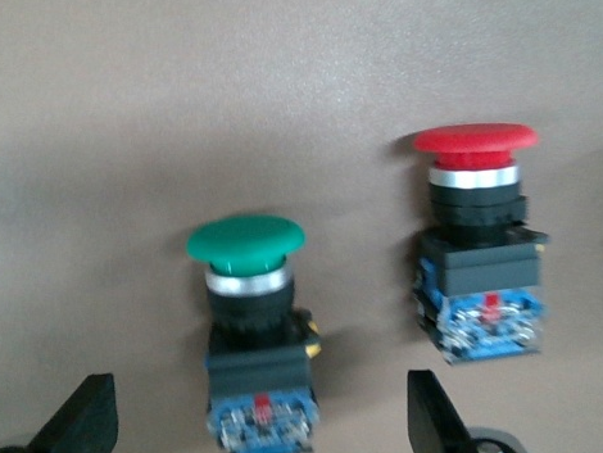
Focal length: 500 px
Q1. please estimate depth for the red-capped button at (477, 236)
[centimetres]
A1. ~16.1 cm.

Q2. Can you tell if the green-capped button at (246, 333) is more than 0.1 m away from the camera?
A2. Yes.

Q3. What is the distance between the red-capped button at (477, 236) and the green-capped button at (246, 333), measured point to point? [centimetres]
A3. ~8.1 cm.

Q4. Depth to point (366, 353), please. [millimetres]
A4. ~194 mm.

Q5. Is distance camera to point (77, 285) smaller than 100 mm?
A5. No.

